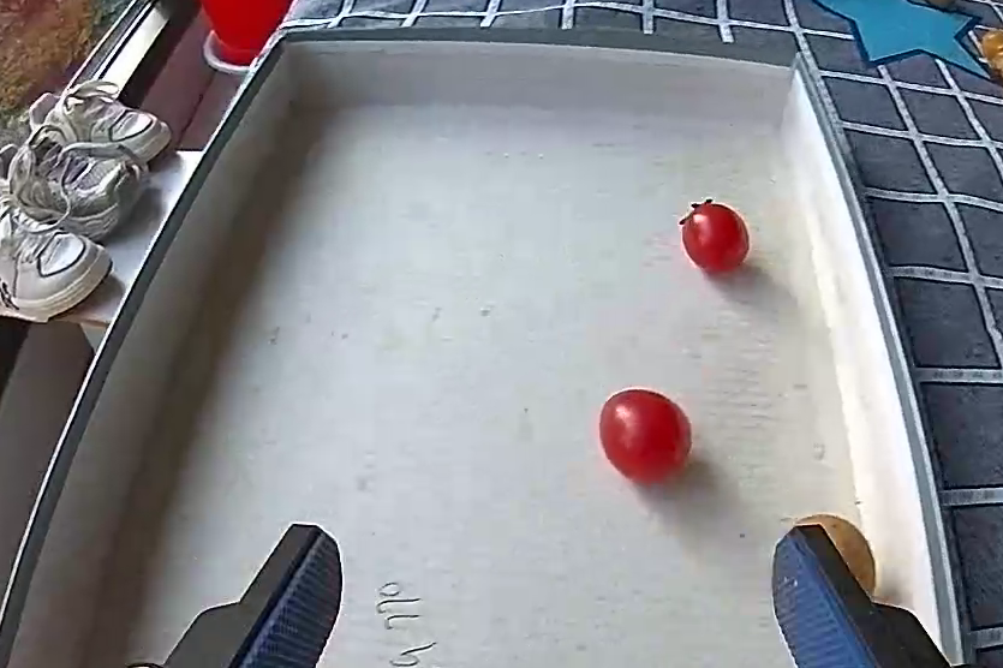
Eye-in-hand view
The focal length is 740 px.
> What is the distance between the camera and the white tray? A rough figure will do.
It's 22 centimeters away.
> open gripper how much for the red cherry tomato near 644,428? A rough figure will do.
2 centimeters or so.
